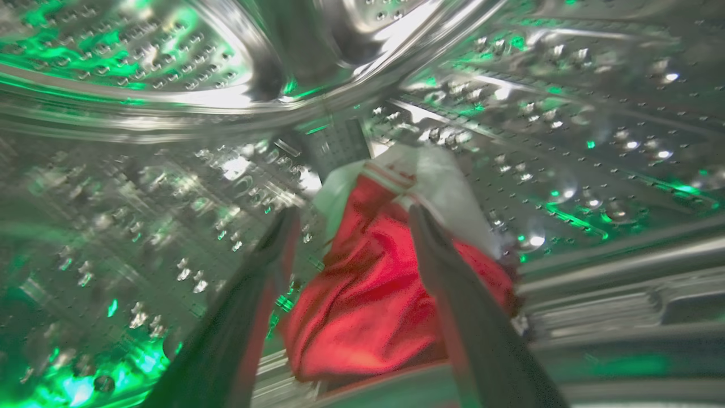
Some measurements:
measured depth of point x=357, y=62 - 293 millimeters
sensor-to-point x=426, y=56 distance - 284 millimeters
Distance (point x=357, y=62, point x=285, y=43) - 74 millimeters
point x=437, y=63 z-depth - 283 millimeters
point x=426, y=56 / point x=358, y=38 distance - 71 millimeters
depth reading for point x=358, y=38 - 275 millimeters
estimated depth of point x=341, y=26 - 263 millimeters
